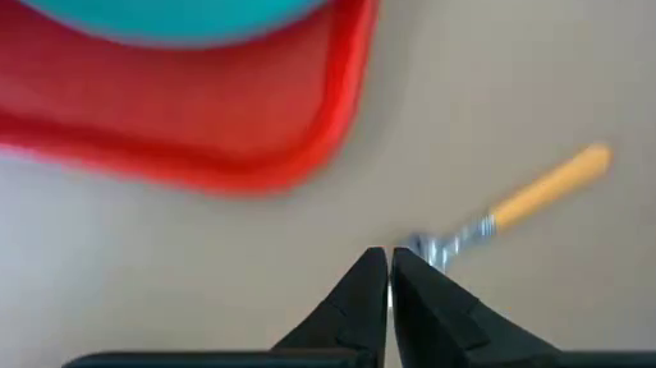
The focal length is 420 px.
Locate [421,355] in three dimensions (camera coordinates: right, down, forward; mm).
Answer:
(17, 32, 74)

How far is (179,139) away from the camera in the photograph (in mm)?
257

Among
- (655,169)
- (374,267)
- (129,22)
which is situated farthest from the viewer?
(655,169)

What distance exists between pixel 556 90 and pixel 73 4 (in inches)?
11.89

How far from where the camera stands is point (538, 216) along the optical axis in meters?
0.288

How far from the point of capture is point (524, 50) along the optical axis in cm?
27.6

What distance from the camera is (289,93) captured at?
260mm

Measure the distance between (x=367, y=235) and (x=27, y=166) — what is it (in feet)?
0.689

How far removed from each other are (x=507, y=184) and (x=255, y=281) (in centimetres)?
18.5

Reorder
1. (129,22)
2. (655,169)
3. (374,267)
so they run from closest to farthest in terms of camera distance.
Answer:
(374,267) → (129,22) → (655,169)

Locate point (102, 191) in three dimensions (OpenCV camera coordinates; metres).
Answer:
(-0.136, 0.004, 0.258)

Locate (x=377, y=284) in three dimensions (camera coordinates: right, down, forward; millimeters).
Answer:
(10, 20, 80)

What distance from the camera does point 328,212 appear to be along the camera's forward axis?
0.272 meters

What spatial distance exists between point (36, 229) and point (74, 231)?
21 mm

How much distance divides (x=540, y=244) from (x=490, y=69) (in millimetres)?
130

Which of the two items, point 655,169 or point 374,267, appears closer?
point 374,267

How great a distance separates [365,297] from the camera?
75 mm

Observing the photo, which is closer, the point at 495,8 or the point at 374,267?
the point at 374,267

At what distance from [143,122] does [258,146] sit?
69 millimetres

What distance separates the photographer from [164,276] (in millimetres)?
266

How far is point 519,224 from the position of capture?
0.941 ft

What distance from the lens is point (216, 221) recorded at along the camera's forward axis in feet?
0.872
